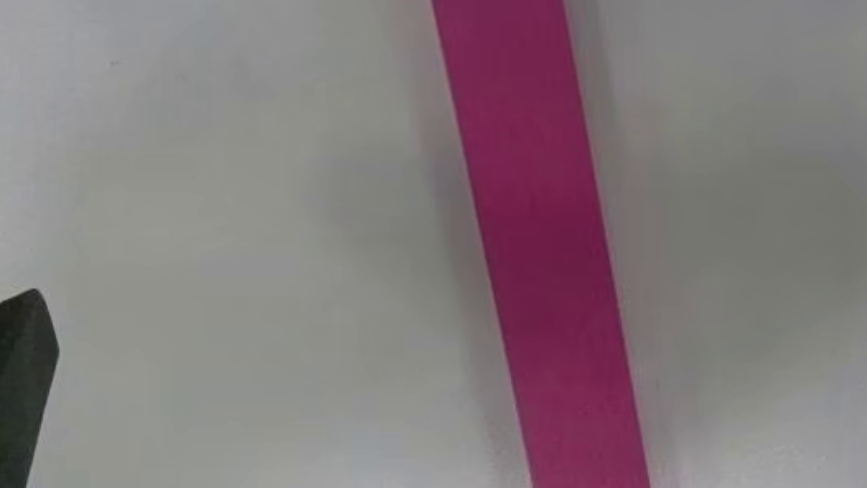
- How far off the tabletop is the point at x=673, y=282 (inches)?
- about 0.0 inches
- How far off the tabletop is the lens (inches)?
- about 6.4 inches
